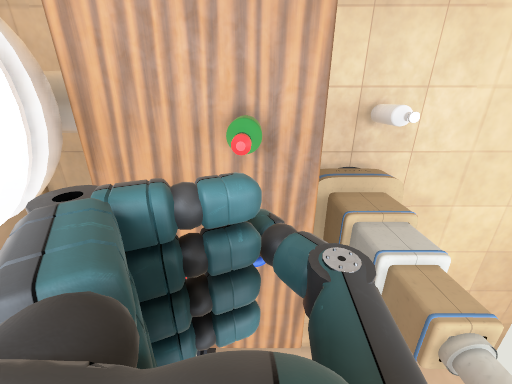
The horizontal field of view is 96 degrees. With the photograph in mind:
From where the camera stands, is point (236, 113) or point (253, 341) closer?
point (236, 113)

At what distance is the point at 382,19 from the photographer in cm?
115.1

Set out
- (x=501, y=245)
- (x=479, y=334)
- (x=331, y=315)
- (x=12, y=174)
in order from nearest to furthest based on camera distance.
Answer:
(x=331, y=315)
(x=12, y=174)
(x=479, y=334)
(x=501, y=245)

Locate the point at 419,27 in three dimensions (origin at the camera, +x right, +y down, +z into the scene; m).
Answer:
(0.822, -0.827, 1.162)

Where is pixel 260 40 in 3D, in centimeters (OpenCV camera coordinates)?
(0.9, -31.8, 48.6)

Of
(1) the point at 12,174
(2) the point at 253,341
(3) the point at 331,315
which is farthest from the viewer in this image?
(2) the point at 253,341

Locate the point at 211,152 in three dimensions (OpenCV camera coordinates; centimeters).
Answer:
(-11.0, -9.8, 57.4)

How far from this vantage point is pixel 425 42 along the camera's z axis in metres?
1.186

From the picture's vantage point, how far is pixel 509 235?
5.267 ft

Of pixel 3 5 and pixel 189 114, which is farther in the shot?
pixel 3 5

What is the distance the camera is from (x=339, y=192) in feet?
4.183

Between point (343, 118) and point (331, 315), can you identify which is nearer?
point (331, 315)

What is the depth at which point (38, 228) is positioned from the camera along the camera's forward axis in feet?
0.215

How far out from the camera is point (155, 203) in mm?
91

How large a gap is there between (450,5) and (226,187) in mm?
1673

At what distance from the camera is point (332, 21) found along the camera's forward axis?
18.63 inches

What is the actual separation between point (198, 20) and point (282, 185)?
15.94 inches

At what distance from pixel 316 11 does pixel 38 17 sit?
4.852 ft

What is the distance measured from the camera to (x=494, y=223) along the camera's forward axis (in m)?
1.571

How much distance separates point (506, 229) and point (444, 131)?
0.903 metres

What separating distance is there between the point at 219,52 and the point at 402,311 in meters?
0.914

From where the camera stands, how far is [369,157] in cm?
140.7

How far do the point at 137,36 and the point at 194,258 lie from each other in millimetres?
562
